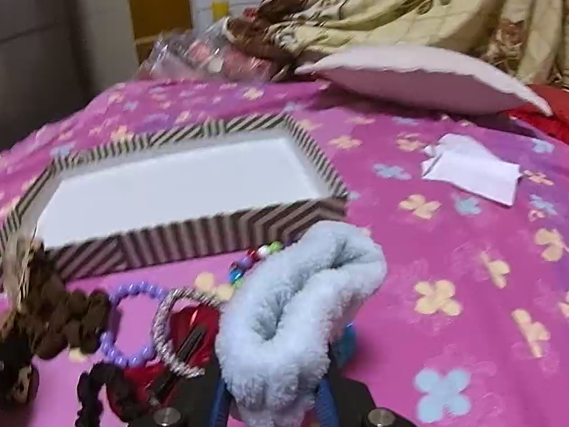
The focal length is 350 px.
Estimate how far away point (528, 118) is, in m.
0.526
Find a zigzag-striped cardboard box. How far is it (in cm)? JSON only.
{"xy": [247, 228], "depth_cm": 26.0}
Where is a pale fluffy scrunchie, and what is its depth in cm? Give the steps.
Pixel: (294, 302)
Opposite edges: (237, 292), (328, 343)
Size in the image = √((328 - 237)² + (343 - 292)²) = 104 px
Actual size ≈ 3.5 cm
Depth = focal length × actual size / size in the image = 350 × 3.5 / 104 = 11.8 cm
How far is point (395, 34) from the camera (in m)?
0.760
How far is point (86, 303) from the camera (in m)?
0.211
